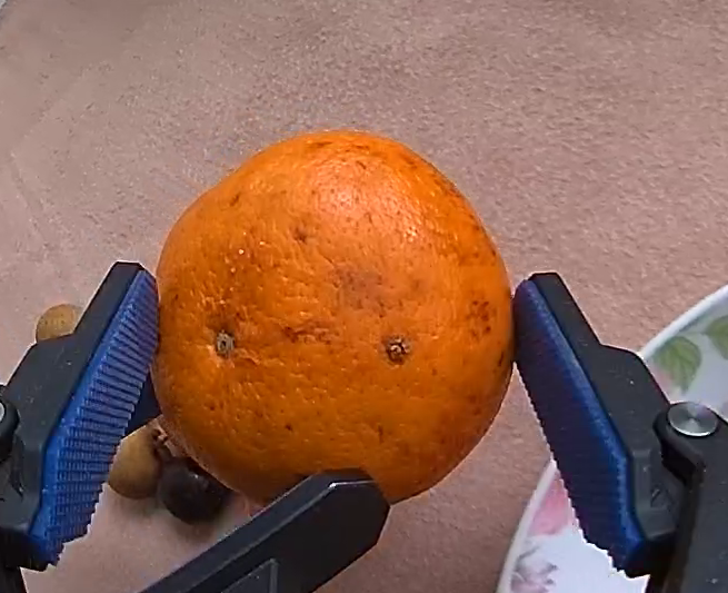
What depth would a depth sensor at the camera report for the pink cloth at (656, 72)? (in metres) -> Roughly 0.192 meters
What's the straight distance from the surface at (335, 388) over to the pink cloth at (656, 72)? (in metres) -> Roughly 0.151 meters
Camera distance of the surface at (391, 27)? (in metres) -> Roughly 0.232 meters
Work out how far the surface at (23, 224) is from the surface at (651, 440). (in metres) -> Roughly 0.302 meters
